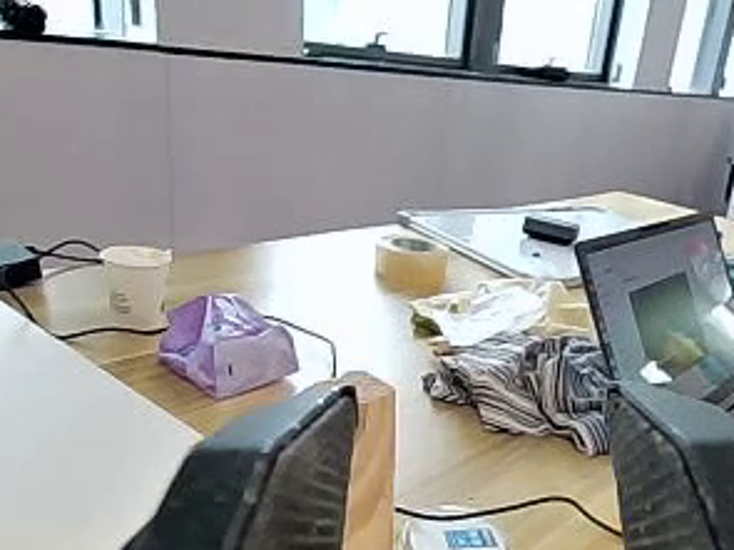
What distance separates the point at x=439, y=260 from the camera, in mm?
~1186 mm
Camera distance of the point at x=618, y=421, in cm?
~8.8 cm
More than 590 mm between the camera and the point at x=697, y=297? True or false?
true
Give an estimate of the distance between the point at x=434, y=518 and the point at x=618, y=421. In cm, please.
~54.0 cm
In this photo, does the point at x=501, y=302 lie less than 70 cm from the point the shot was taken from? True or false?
false
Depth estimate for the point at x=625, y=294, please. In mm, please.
~725 mm
